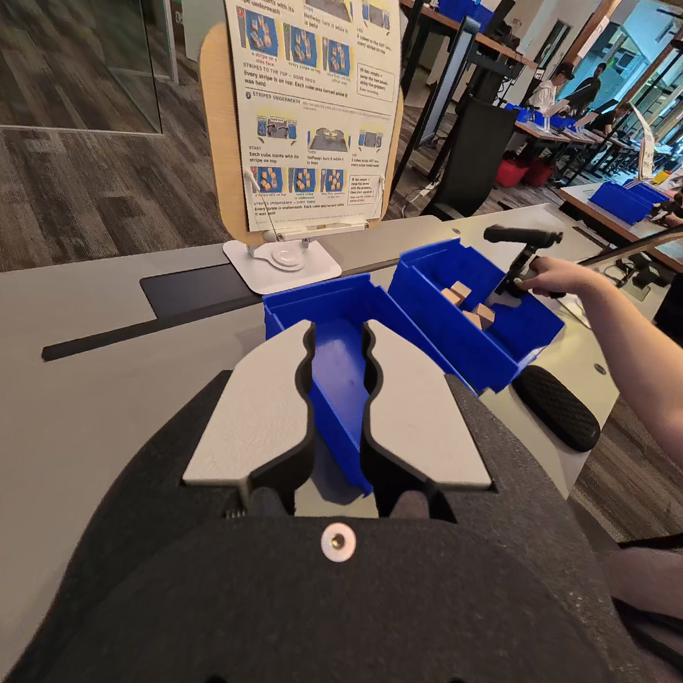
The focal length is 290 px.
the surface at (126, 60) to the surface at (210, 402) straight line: 4.36 m
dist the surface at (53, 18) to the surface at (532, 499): 5.47 m
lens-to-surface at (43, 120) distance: 1.89 m
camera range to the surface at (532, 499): 0.06 m
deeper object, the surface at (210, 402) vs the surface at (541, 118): The surface at (541, 118)
